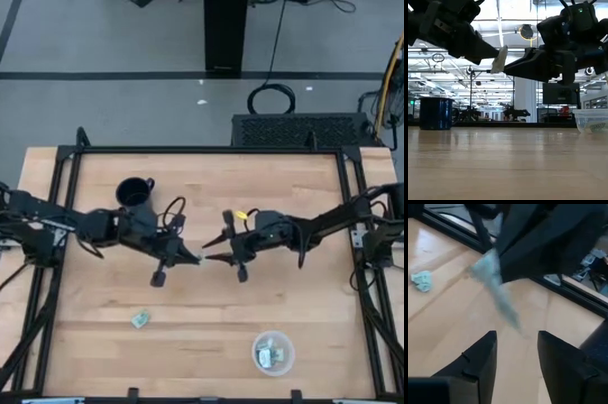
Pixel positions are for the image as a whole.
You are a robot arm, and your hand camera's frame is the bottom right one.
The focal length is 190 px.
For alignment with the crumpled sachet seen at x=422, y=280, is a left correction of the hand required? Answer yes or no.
yes
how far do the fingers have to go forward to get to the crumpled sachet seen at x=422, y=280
20.8 cm
